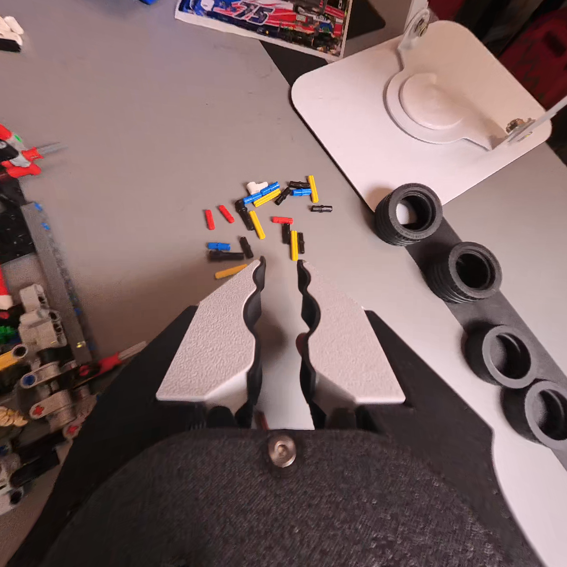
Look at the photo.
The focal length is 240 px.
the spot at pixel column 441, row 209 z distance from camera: 0.172 m
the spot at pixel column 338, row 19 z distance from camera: 0.244 m
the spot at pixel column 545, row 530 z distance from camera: 0.154 m
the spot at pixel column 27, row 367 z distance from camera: 0.130 m
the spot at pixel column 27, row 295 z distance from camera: 0.145 m
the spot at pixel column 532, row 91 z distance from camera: 1.083 m
